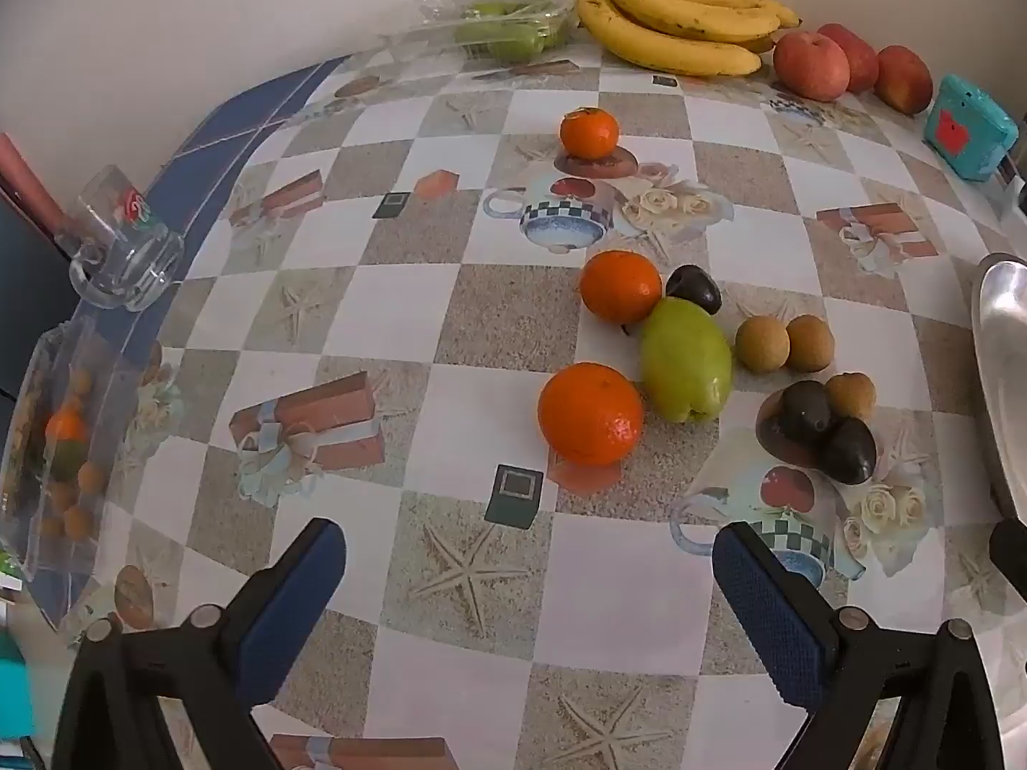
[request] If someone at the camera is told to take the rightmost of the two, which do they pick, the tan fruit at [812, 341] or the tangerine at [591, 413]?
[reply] the tan fruit
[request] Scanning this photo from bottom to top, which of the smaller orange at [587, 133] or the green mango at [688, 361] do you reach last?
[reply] the smaller orange
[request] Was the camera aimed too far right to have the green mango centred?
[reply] no
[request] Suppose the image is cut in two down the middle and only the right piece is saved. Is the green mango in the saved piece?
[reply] yes
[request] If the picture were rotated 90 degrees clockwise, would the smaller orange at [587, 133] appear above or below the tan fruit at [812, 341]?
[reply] above
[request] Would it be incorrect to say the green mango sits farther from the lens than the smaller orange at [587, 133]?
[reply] yes
